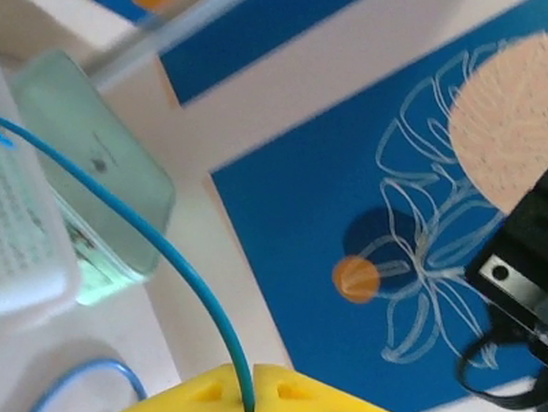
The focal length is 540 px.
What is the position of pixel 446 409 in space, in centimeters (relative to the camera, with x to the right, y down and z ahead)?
(21.7, 25.7, 69.5)

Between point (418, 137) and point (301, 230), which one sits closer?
point (418, 137)

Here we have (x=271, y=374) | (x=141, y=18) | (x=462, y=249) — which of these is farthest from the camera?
(x=141, y=18)

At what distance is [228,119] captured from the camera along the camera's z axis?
0.791 metres

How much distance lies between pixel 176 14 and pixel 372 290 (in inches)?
19.17

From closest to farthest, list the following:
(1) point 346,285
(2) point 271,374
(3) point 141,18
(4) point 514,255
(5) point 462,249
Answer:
(2) point 271,374 → (4) point 514,255 → (5) point 462,249 → (1) point 346,285 → (3) point 141,18

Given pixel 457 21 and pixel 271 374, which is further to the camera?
pixel 457 21

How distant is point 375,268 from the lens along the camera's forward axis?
725mm

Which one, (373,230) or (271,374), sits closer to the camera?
(271,374)

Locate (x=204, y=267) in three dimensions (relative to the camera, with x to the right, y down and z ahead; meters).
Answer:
(-0.104, 0.091, 0.799)

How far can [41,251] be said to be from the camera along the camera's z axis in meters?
0.472

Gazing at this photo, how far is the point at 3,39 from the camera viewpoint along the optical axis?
692 mm

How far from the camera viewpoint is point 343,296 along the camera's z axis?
73.7 centimetres

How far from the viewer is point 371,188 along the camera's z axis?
0.728 metres

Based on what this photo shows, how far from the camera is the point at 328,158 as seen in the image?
746 mm

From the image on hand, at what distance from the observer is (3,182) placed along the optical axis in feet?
1.572

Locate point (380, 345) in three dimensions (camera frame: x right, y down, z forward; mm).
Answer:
(140, 184, 721)

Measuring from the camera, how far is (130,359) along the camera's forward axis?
0.647 m

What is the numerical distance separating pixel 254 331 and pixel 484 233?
336 millimetres

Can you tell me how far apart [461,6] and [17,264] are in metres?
0.605

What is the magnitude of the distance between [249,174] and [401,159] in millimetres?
213

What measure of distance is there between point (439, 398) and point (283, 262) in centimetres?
26.5

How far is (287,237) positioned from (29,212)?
376 mm
